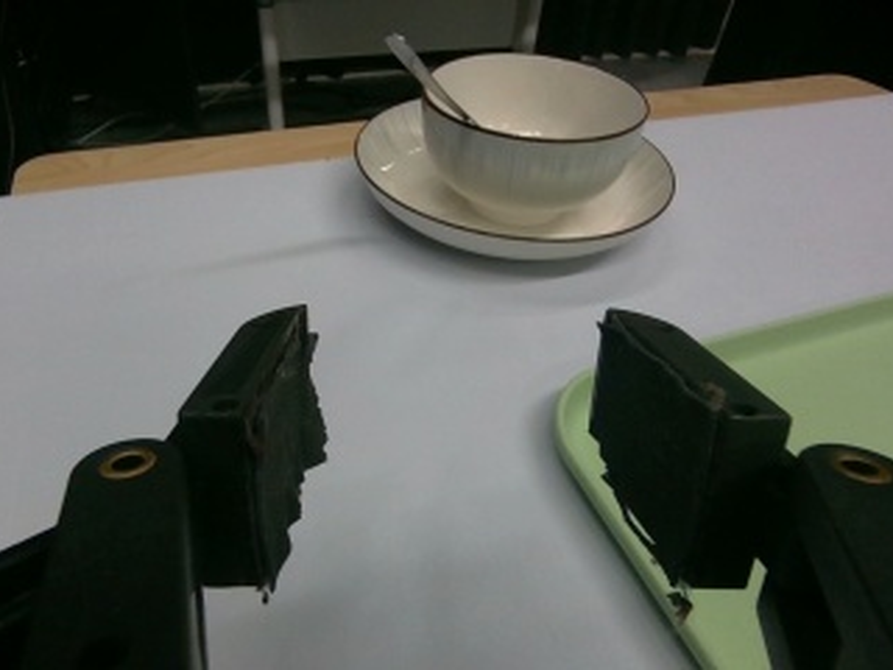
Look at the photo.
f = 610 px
> Check whether the bowl @ column 531, row 160 measures more than 3 inches from side to side. Return a boolean.
True
> Estimate the camera's range to the white saucer @ column 623, row 205. No need to be exact.
~13 inches.
